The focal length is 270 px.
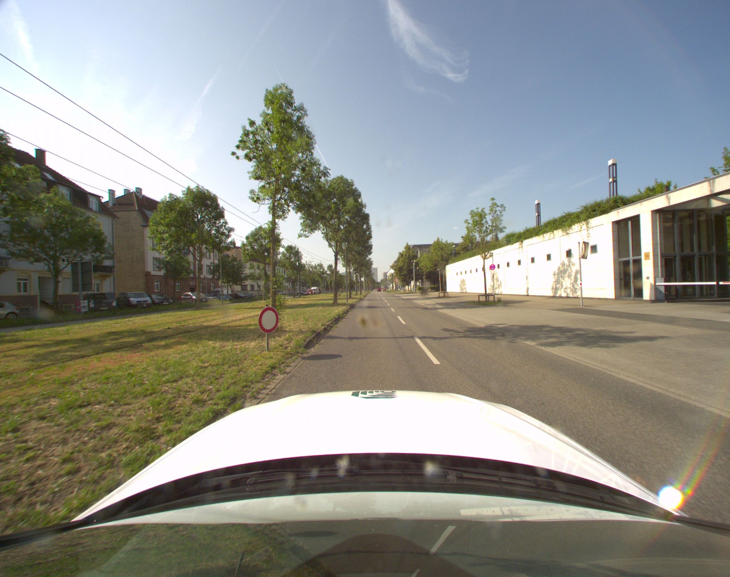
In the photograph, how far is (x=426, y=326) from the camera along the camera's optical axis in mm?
10602

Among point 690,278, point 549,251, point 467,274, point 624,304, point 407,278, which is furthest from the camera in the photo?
point 407,278

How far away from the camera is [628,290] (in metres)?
17.1

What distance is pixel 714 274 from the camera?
670 inches

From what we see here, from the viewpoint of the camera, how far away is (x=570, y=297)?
69.5ft

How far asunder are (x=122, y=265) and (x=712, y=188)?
61.2 meters

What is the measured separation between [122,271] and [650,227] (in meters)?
60.0

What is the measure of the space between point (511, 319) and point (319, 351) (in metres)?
8.97

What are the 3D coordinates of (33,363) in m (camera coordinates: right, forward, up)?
(-6.73, 5.46, -1.51)

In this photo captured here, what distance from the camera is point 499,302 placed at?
1976 centimetres

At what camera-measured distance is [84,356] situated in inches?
243

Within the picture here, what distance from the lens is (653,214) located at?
48.6 feet

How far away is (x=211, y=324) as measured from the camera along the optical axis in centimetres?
1120

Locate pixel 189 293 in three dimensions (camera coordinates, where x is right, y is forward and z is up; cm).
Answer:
(-3370, 5085, -115)

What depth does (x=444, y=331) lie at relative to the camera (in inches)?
364

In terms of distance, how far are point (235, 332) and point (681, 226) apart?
25.6 m

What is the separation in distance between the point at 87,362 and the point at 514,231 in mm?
33619

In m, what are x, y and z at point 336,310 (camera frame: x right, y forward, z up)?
(-1.91, 15.77, -1.37)

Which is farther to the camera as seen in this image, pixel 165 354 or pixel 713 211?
pixel 713 211

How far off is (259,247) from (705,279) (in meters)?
36.8

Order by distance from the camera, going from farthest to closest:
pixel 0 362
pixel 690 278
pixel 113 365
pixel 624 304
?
pixel 690 278, pixel 624 304, pixel 0 362, pixel 113 365

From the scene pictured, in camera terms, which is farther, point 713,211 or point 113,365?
point 713,211
